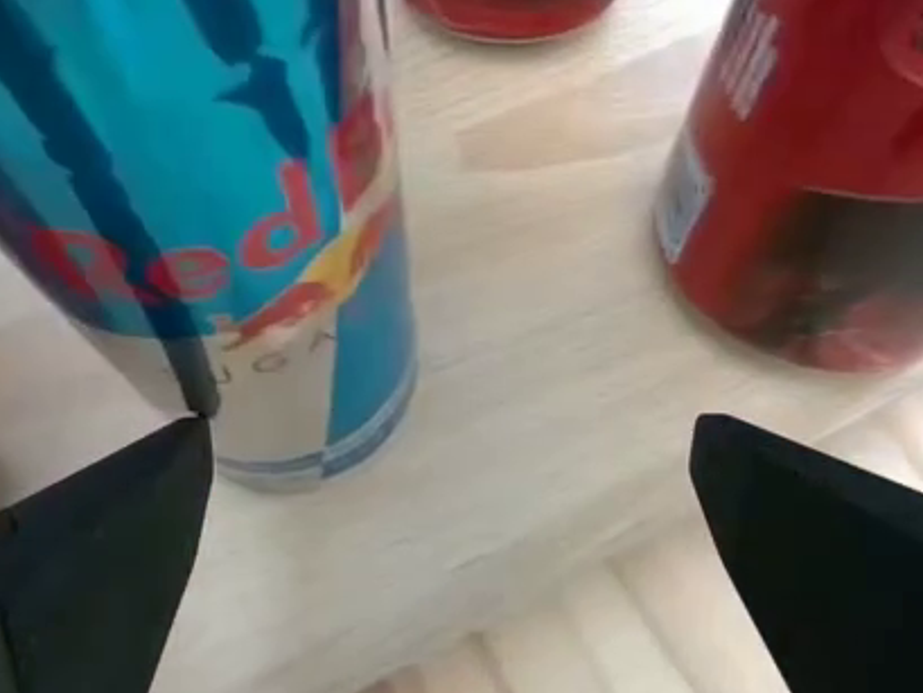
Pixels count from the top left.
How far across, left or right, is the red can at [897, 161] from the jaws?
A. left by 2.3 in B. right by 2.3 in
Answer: B.
